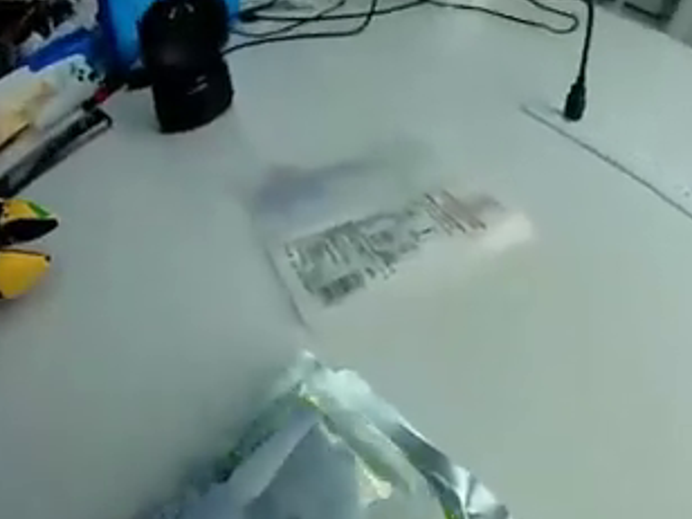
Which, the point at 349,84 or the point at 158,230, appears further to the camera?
the point at 349,84

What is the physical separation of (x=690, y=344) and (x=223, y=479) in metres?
0.251

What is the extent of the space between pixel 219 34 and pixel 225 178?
16.0cm

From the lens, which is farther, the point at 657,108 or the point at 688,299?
the point at 657,108

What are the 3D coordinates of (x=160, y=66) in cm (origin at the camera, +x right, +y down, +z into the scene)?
(-18.6, -18.8, 40.6)

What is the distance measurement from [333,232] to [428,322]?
91mm

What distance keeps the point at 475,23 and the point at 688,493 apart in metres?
0.684

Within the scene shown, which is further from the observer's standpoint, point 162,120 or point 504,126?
point 162,120

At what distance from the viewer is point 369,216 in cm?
30.6

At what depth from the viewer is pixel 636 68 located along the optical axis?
1.749 feet

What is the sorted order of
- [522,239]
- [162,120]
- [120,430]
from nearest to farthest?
[120,430] → [522,239] → [162,120]

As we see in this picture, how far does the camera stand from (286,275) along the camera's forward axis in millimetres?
277

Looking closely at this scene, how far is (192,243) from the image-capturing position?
0.314 m

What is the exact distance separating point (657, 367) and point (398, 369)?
135mm

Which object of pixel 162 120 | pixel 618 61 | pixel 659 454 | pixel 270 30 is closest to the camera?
pixel 659 454

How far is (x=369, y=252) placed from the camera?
0.280 metres

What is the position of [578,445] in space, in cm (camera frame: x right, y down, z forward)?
(10.1, 8.1, 18.0)

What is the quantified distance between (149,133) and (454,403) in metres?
0.417

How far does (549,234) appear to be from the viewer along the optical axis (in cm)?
28.3

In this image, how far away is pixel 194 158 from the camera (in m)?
0.401

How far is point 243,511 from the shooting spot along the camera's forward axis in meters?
0.165

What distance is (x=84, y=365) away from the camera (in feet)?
0.848

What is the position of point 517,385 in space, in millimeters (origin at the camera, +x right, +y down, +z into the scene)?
(80, 59, 207)
